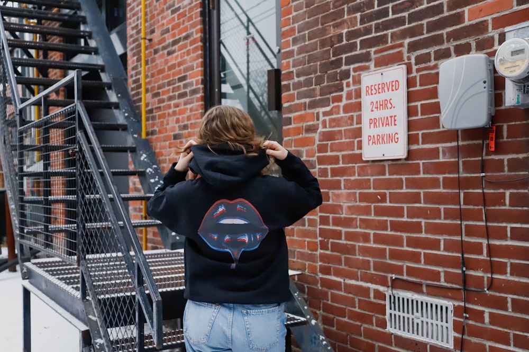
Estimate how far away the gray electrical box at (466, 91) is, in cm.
248.0
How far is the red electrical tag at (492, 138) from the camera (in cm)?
251.4
